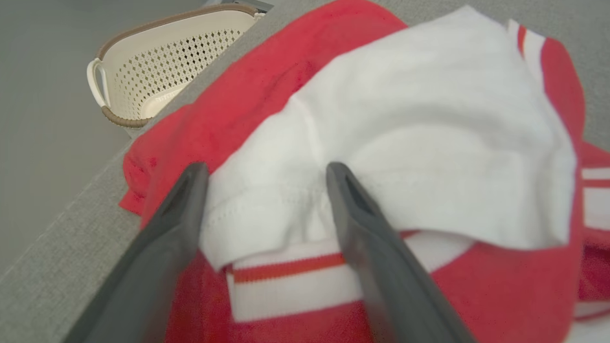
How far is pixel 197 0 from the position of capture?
87.9 cm

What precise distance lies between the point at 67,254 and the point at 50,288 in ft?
0.052

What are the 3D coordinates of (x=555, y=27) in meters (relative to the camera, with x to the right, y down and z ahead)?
(0.182, -0.105, 0.233)

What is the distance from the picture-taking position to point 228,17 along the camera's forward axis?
608 mm

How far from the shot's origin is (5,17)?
83.6 cm

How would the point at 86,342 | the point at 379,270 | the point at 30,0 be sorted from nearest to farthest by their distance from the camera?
1. the point at 86,342
2. the point at 379,270
3. the point at 30,0

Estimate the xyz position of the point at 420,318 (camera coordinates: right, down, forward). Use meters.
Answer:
(0.022, 0.028, 0.064)

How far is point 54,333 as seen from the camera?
12.8 cm

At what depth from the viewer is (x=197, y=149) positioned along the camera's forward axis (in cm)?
12.3

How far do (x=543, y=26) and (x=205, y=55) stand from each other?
587mm

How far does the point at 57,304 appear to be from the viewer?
0.134 m

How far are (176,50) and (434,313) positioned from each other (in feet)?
2.247

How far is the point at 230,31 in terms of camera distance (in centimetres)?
62.9

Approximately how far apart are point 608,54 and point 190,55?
63.9 cm

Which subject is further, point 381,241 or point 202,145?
point 202,145

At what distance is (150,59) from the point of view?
59.1 centimetres

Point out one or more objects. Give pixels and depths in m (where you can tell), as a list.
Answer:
- cream perforated basket (168, 59): 0.619 m
- garment (414, 140)

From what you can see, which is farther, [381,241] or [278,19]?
[278,19]
